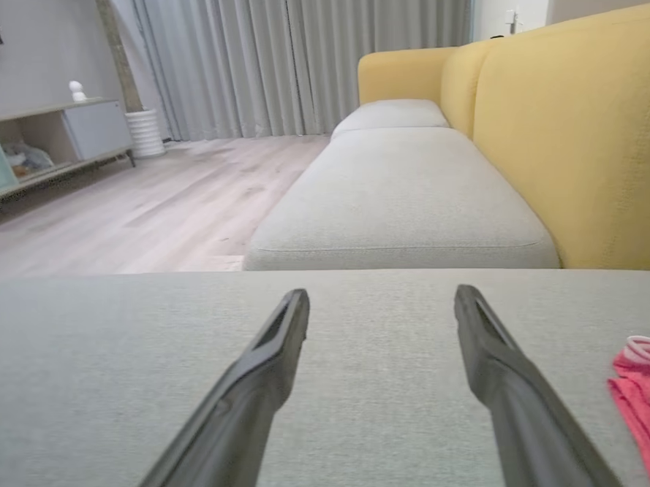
Input: What is the distance between the spot at [313, 348] and the spot at [186, 52], measured point to point?
(A) 7.52 m (B) 2.13 m (C) 4.00 m
Output: (C)
Input: From where this photo was taken, how far away is the spot at [319, 17]?
(A) 3.30 m (B) 2.09 m
Output: (A)
Input: How much more depth does the spot at [278, 149] have than the spot at [313, 348]?
(A) 2.83 m (B) 25.61 m (C) 5.90 m (D) 12.29 m
Output: (A)
Input: camera to the spot at [186, 52] distance pls
(A) 3.64 m (B) 6.86 m
Output: (A)
